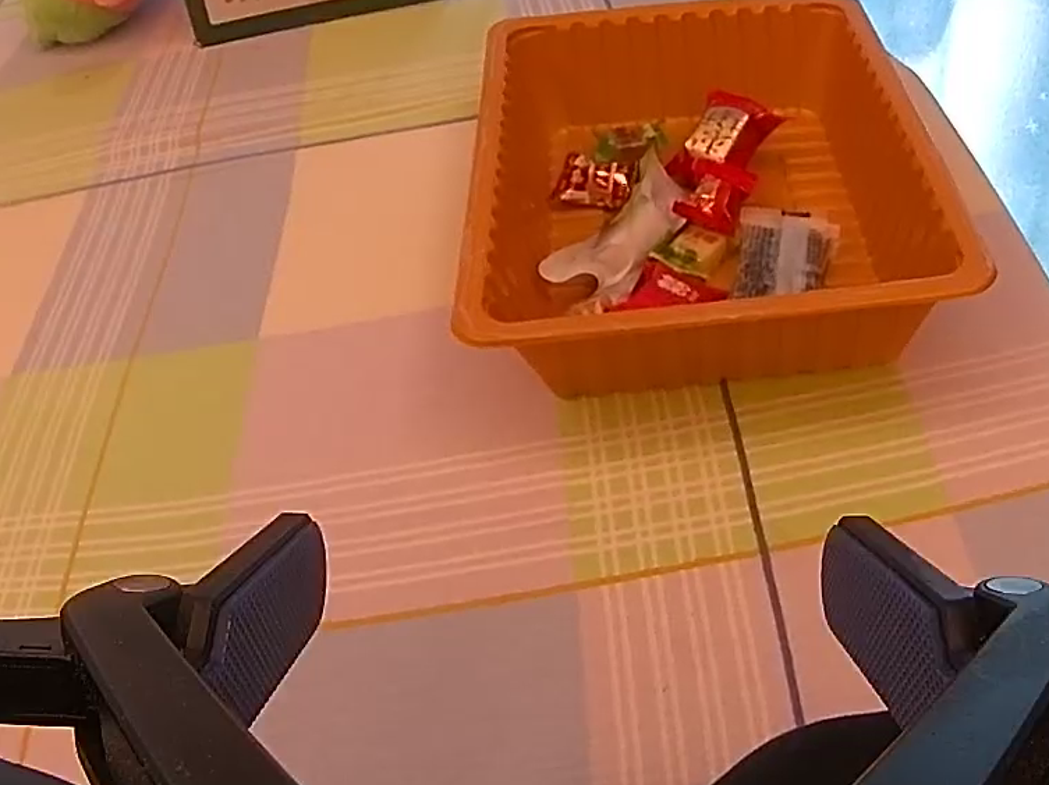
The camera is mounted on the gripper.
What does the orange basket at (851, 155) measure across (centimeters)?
21.8 cm
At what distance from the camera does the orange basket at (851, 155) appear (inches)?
21.5 in
